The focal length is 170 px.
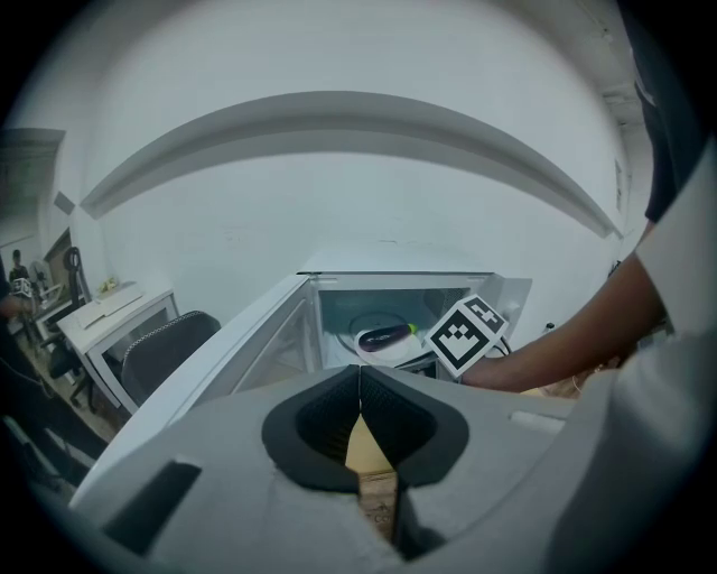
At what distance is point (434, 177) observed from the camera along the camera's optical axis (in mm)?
606

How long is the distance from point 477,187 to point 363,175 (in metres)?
0.53

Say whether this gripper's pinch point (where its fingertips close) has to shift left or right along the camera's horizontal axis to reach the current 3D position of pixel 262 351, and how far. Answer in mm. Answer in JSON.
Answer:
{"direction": "left", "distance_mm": 93}

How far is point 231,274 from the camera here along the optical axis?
664 millimetres

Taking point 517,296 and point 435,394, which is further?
point 517,296

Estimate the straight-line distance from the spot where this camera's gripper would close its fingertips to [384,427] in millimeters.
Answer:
42

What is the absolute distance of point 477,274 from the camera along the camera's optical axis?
277 millimetres

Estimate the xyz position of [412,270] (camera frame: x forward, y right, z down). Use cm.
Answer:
(26.6, 8.4, -2.3)

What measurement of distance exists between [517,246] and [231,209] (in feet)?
4.73

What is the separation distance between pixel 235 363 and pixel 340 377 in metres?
0.08

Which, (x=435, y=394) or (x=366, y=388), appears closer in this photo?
(x=435, y=394)

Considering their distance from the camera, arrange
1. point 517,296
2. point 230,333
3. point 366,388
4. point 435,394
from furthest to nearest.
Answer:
point 517,296
point 230,333
point 366,388
point 435,394

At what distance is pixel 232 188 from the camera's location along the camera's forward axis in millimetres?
544

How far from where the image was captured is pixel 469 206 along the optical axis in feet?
2.16

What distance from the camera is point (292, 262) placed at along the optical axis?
2.222 feet

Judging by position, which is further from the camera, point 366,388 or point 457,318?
point 457,318

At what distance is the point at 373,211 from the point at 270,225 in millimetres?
420

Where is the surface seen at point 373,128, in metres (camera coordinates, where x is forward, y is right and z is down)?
(0.522, 0.050, -0.617)

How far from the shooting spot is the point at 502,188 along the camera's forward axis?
24.89 inches

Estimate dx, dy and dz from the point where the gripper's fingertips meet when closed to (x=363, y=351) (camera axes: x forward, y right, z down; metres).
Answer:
(0.258, -0.002, 0.097)

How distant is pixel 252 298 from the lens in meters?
0.71

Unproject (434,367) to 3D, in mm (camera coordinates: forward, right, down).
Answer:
(202, 98, 110)

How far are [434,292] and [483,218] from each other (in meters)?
0.57

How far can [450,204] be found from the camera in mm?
649

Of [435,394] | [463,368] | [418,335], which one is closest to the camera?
[435,394]

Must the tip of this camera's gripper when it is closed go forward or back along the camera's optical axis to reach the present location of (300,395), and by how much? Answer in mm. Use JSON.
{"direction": "back", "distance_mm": 42}

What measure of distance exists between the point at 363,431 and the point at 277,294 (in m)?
0.28
